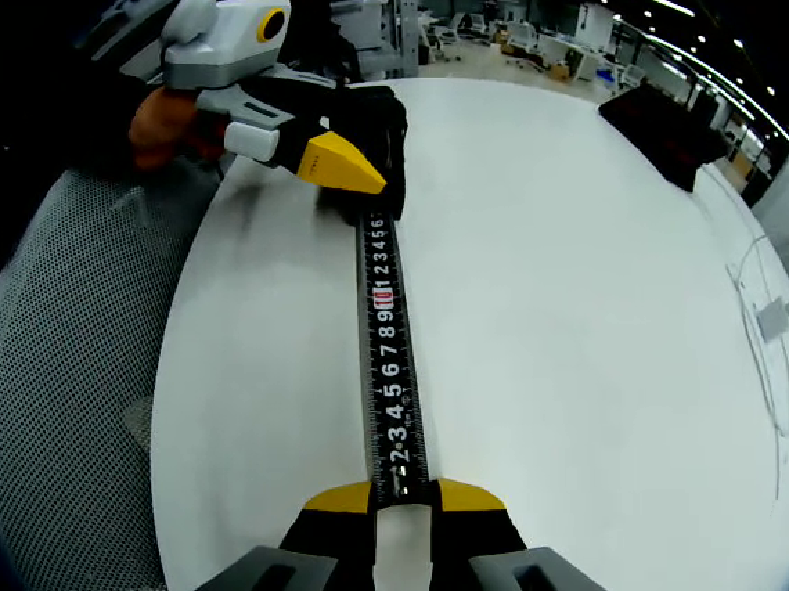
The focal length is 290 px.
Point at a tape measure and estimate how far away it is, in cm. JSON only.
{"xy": [399, 471], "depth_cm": 10.7}
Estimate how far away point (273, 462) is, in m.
0.131
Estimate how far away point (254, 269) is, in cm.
18.4
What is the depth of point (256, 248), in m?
0.192
